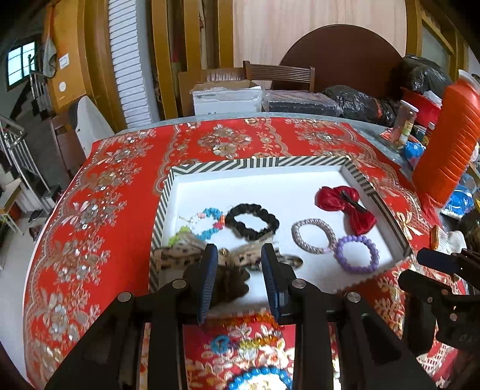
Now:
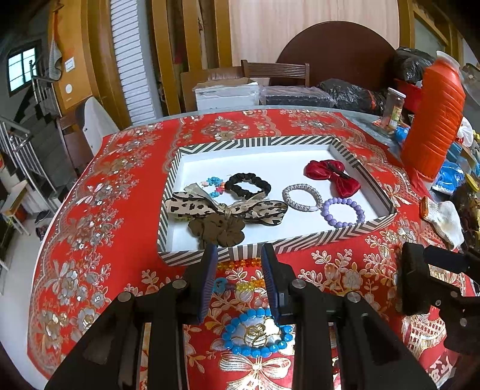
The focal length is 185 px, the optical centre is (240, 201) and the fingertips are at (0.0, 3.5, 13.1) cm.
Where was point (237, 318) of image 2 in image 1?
[240, 377]
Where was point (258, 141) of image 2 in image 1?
[264, 161]
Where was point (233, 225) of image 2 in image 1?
[236, 278]
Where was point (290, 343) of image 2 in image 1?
out of view
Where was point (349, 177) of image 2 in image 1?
[364, 209]
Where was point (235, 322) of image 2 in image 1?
[239, 380]
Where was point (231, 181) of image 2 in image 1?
[232, 214]
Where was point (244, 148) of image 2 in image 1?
[248, 169]
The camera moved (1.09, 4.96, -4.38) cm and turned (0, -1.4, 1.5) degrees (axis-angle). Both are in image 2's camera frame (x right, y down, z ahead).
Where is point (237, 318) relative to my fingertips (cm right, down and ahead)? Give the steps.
Same point in image 1: (240, 377)
Lens distortion: too large to triangulate
Depth: about 15.9 cm
Right of the camera: about -0.3 cm
Down from the camera: about 11.8 cm
From the fingertips = (right, down, depth) - fingertips = (-0.3, 11.8, 15.9) - (0.0, 3.5, 13.1) = (-0.3, 8.3, 2.8) cm
Would the fingertips close on that exact spot? no
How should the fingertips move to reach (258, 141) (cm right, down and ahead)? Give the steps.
Same point in image 1: (264, 161)
Lens distortion: too large to triangulate
Depth: about 34.7 cm
Right of the camera: about 3.6 cm
Down from the camera: about -11.8 cm
From the fingertips = (right, down, depth) - fingertips = (3.6, -11.8, 34.7) - (0.0, 3.5, 13.1) = (3.6, -15.3, 21.6) cm
Would the fingertips close on that exact spot? no
